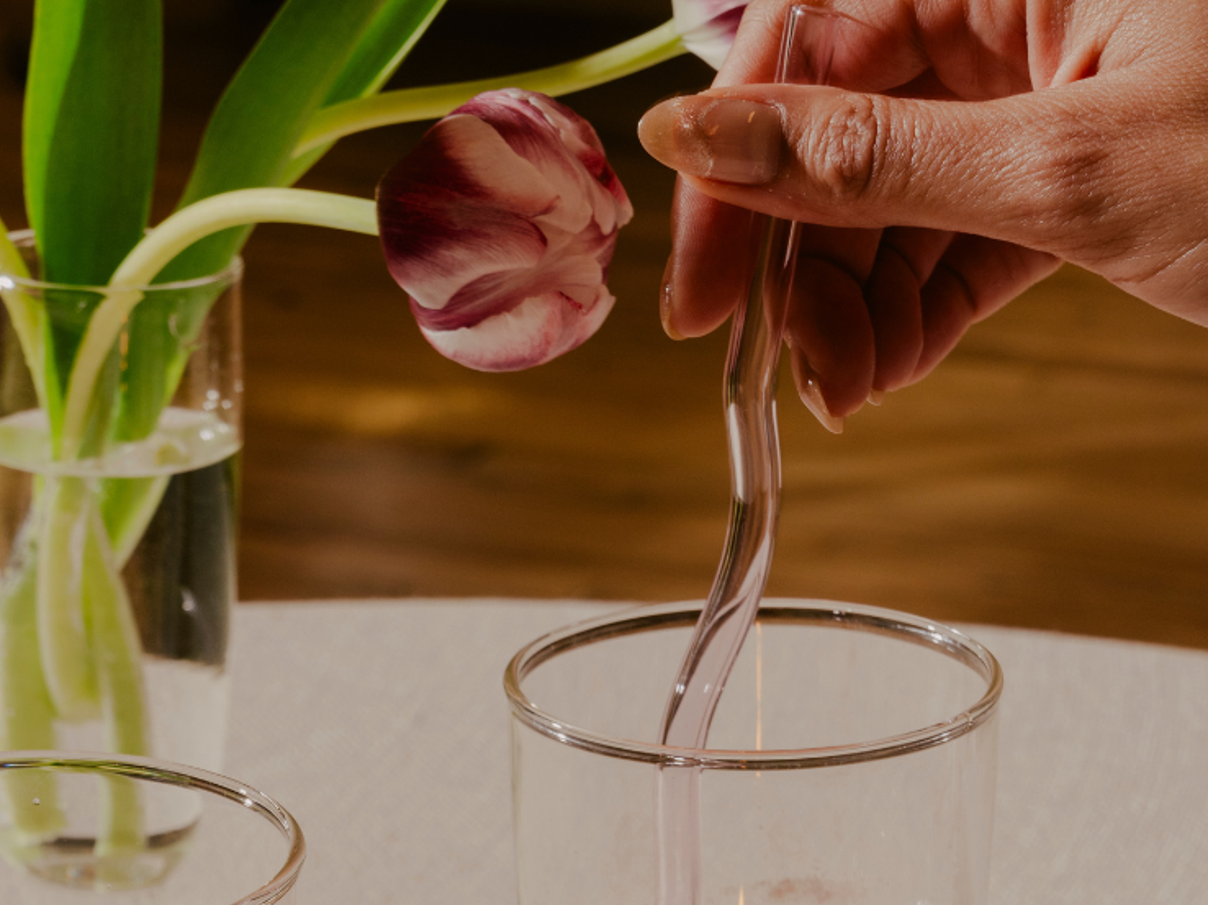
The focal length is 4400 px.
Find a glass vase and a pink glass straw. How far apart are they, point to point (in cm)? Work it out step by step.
Glass vase: pixel (107, 526), depth ≈ 96.8 cm
Pink glass straw: pixel (739, 557), depth ≈ 80.1 cm
Offset in the image plane ≈ 12.8 cm
Depth offset = 96.8 - 80.1 = 16.7 cm
Distance = √(offset in the image plane² + depth offset²) = √(12.8² + 16.7²) = 21.0 cm
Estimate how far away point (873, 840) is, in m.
0.79
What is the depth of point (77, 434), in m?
0.96
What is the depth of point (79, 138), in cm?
96.3
